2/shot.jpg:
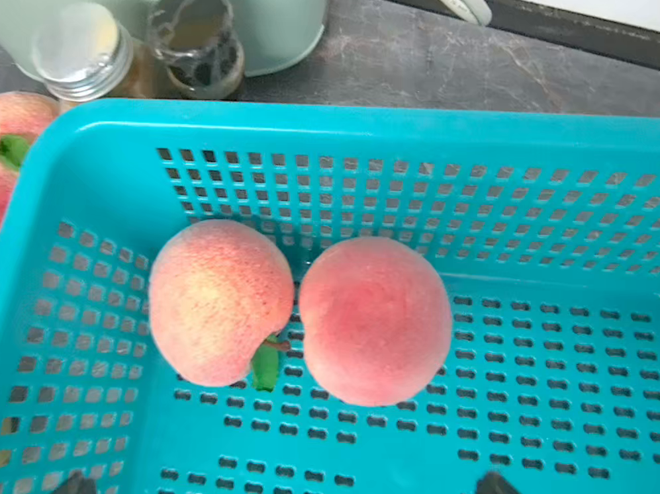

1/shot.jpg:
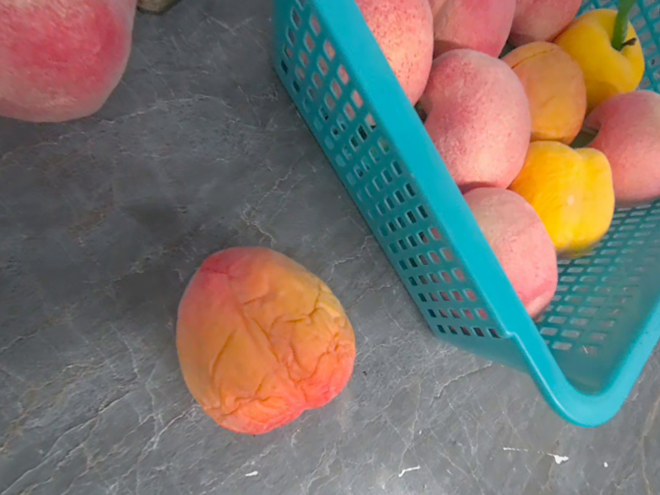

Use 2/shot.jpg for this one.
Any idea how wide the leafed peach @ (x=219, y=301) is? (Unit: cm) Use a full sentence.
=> The real-world width of the leafed peach @ (x=219, y=301) is close to 6.3 centimeters.
